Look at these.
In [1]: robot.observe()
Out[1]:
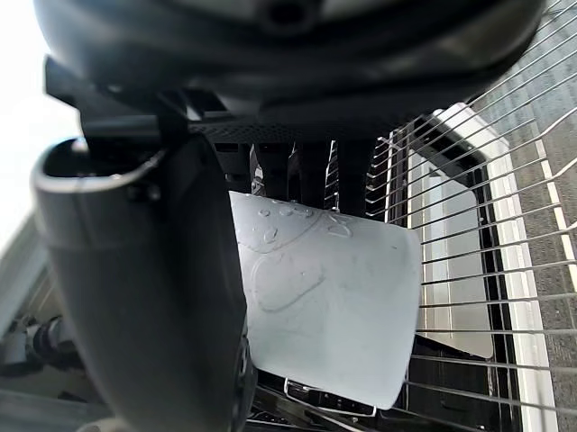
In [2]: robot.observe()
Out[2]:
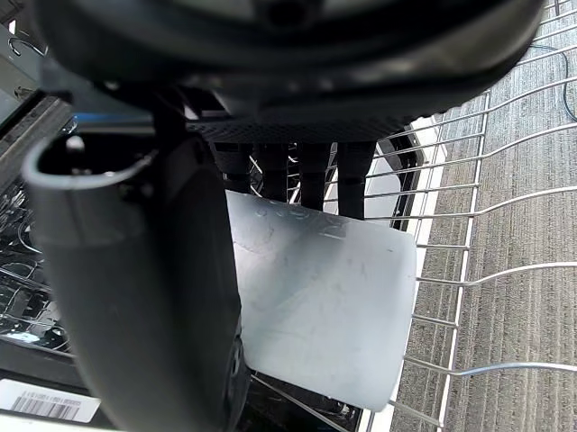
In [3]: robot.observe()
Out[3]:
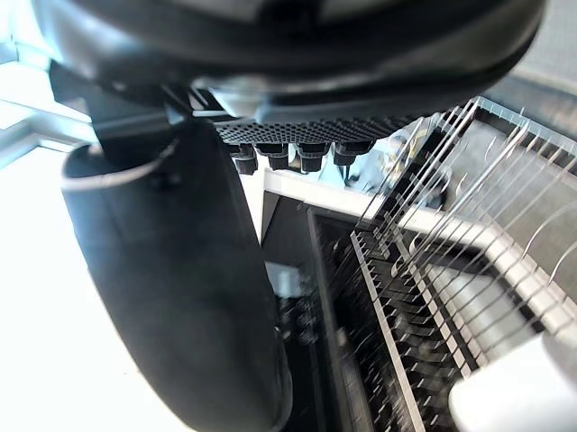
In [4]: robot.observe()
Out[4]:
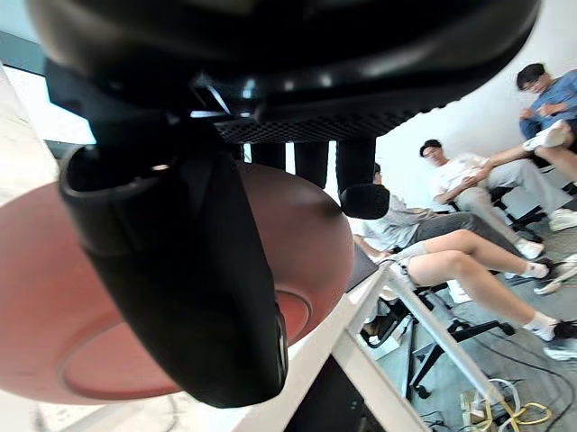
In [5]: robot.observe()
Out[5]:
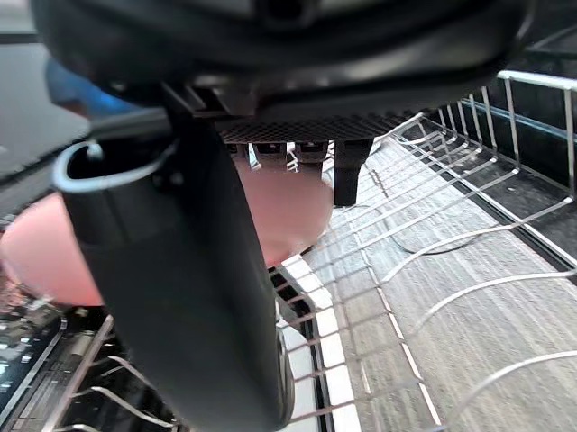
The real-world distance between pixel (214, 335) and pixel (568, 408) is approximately 605 millimeters.
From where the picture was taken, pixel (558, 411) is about 396 millimeters away.
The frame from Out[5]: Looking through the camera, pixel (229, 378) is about 70 millimeters away.
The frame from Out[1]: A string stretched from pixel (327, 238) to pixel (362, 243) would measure 13 millimeters.
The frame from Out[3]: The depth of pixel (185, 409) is 67 millimeters.
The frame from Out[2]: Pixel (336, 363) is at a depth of 85 millimeters.
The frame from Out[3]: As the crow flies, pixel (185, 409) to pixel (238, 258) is 40 millimeters.
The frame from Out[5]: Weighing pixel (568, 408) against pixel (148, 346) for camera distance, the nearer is pixel (148, 346).
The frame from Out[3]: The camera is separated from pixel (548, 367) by 214 millimeters.
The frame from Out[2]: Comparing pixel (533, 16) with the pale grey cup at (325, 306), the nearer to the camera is pixel (533, 16).
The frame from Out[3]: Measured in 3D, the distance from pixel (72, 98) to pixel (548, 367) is 329 millimeters.
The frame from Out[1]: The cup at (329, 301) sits 92 millimeters from the camera.
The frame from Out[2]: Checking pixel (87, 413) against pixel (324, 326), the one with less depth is pixel (324, 326).
